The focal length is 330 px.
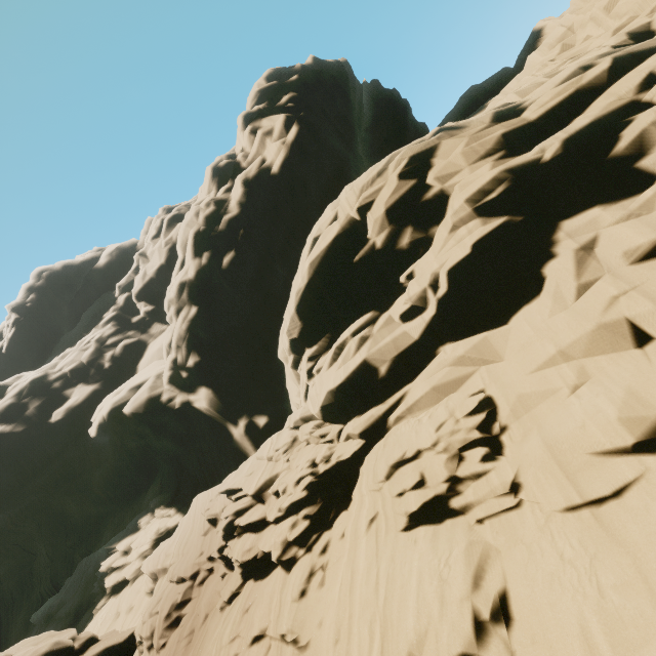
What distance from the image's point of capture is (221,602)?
13617 mm

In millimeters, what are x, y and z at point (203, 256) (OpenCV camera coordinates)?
(-13194, -7547, 34750)

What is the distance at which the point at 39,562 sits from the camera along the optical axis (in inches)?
1581

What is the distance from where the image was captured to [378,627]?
8211mm

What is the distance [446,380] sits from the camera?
12359 millimetres

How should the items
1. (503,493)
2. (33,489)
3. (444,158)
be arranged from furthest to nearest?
(33,489) > (444,158) > (503,493)

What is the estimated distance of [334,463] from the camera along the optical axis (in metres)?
14.1

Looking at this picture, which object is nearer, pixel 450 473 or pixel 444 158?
pixel 450 473

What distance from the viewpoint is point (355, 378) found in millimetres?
14969

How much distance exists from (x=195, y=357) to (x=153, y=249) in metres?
29.4

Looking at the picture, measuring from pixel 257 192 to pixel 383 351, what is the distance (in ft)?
85.1

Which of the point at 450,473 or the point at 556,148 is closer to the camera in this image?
the point at 450,473

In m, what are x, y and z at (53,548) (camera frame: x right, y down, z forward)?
(-32.71, 26.35, 39.12)

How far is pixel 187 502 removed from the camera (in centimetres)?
3127

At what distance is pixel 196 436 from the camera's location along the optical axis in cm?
3281

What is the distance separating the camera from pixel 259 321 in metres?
34.4

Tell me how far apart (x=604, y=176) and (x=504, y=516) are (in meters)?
10.7

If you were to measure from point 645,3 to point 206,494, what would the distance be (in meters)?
36.1

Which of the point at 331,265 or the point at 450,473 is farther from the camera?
the point at 331,265

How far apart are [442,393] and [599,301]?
5.56 meters

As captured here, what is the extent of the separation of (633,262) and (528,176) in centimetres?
428

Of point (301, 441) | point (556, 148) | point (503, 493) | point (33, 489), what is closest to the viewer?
point (503, 493)

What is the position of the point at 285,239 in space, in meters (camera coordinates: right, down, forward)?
(-4.25, -8.85, 32.75)
